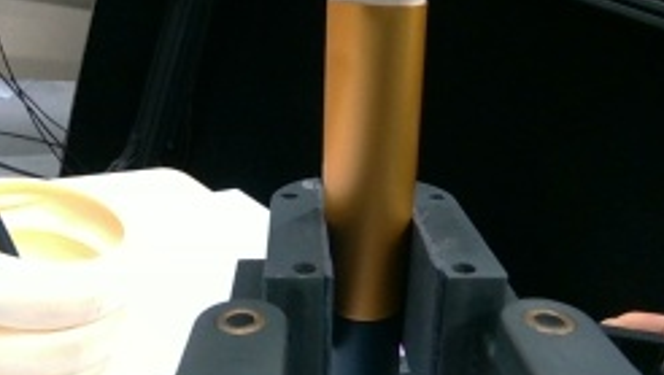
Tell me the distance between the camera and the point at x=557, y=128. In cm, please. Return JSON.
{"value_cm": 102.9}
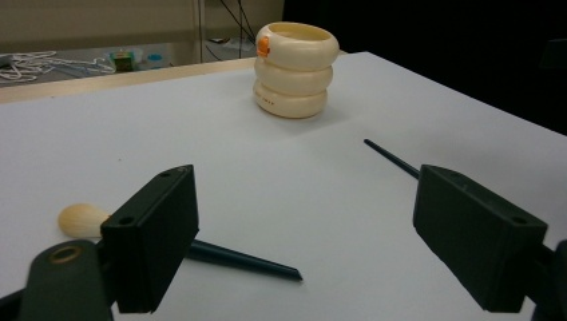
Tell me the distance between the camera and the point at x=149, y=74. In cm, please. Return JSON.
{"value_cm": 48.0}
